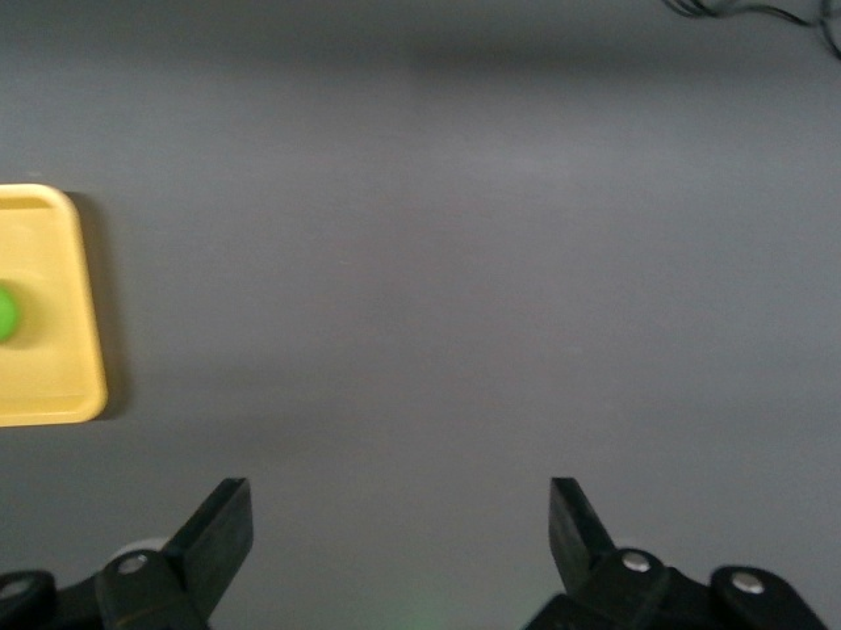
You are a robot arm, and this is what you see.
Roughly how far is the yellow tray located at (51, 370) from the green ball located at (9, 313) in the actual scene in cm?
They're about 7.9 cm apart.
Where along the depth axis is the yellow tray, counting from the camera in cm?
58.7 cm or so.
